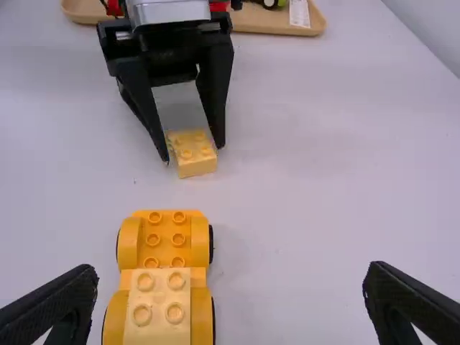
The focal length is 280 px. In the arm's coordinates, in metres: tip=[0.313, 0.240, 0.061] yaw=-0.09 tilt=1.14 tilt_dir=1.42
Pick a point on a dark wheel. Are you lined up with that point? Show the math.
Dark wheel: at (211, 231)
Where the gripper would land if it went straight down: (215, 323)
Offset right in the picture ≈ -0.003 m
Offset up in the picture ≈ 0.058 m
Picture right, in the arm's axes = (cos(yaw), sin(yaw)) = (cos(-0.09), sin(-0.09)) = (0.996, -0.090)
Picture up, in the arm's axes = (-sin(yaw), cos(yaw)) = (0.090, 0.996)
Move = offset right × picture right + offset up × picture up = -0.003 × (0.996, -0.090) + 0.058 × (0.090, 0.996) = (0.002, 0.058) m
New position = tip + move = (0.313, 0.240) + (0.002, 0.058) = (0.315, 0.298) m
Length of the move = √(0.002² + 0.058²) = 0.058 m
Lined up (within 0.02 m)? 0.058 ≥ 0.02, so no
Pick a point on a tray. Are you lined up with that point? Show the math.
Tray: at (253, 18)
Where the gripper would land if it went straight down: (215, 323)
Offset right in the picture ≈ 0.045 m
Offset up in the picture ≈ 0.430 m
Picture right, in the arm's axes = (cos(yaw), sin(yaw)) = (cos(-0.09), sin(-0.09)) = (0.996, -0.090)
Picture up, in the arm's axes = (-sin(yaw), cos(yaw)) = (0.090, 0.996)
Move = offset right × picture right + offset up × picture up = 0.045 × (0.996, -0.090) + 0.430 × (0.090, 0.996) = (0.084, 0.424) m
New position = tip + move = (0.313, 0.240) + (0.084, 0.424) = (0.397, 0.664) m
Length of the move = √(0.084² + 0.424²) = 0.432 m
Lined up (within 0.02 m)? 0.432 ≥ 0.02, so no
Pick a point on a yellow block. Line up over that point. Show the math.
Yellow block: at (192, 149)
Where the gripper would land if it went straight down: (215, 323)
Offset right in the picture ≈ -0.023 m
Offset up in the picture ≈ 0.132 m
Picture right, in the arm's axes = (cos(yaw), sin(yaw)) = (cos(-0.09), sin(-0.09)) = (0.996, -0.090)
Picture up, in the arm's axes = (-sin(yaw), cos(yaw)) = (0.090, 0.996)
Move = offset right × picture right + offset up × picture up = -0.023 × (0.996, -0.090) + 0.132 × (0.090, 0.996) = (-0.011, 0.134) m
New position = tip + move = (0.313, 0.240) + (-0.011, 0.134) = (0.302, 0.374) m
Length of the move = √((-0.011)² + 0.134²) = 0.134 m
Lined up to begin with (within 0.02 m)? 0.134 ≥ 0.02, so no
